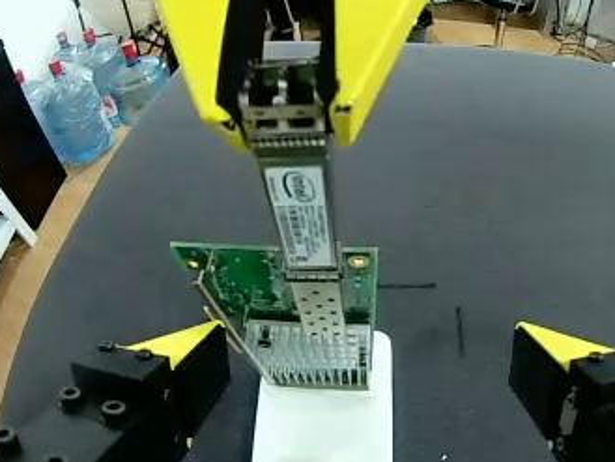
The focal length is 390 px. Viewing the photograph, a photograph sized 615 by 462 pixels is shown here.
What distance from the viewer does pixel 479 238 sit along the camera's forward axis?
0.934 ft

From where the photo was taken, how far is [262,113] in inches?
2.50

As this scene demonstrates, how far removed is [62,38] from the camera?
160.1 cm

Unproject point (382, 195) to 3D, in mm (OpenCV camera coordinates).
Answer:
(62, -29, 323)

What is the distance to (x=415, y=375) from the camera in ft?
0.753

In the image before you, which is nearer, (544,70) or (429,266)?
(429,266)

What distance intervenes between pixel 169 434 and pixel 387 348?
0.187 m

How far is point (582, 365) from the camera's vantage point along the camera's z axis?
0.211 ft

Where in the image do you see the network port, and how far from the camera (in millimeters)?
(318, 302), 128 millimeters

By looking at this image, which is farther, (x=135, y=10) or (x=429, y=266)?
(x=135, y=10)

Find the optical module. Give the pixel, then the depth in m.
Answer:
(298, 204), 0.086 m

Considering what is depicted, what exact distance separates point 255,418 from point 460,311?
0.153m

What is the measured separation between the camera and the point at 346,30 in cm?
5.7

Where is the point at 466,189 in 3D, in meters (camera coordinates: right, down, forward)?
(0.135, -0.034, 0.316)

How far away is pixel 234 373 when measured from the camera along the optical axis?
245 mm

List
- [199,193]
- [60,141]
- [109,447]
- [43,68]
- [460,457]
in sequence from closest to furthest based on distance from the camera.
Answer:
[109,447] → [460,457] → [199,193] → [60,141] → [43,68]

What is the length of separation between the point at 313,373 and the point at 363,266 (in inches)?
3.95

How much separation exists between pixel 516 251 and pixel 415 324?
102mm

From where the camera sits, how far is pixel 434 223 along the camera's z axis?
0.982 ft
